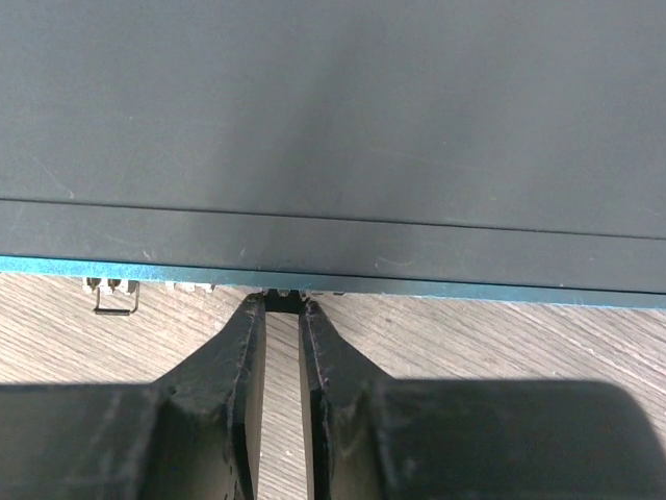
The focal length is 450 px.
How far from the camera would you say the point at column 519, row 180 is? Give it in cm.

about 12.5 cm

How far apart are the point at column 645, row 26 and the point at column 24, row 57 in real space, point to point? Give it in cm.

about 15.7 cm

Estimate the distance between the camera and the point at column 645, row 26. Give it in cm.

about 12.1 cm

Give me the depth of the point at column 222, row 128. Give it in cm.

about 11.5 cm

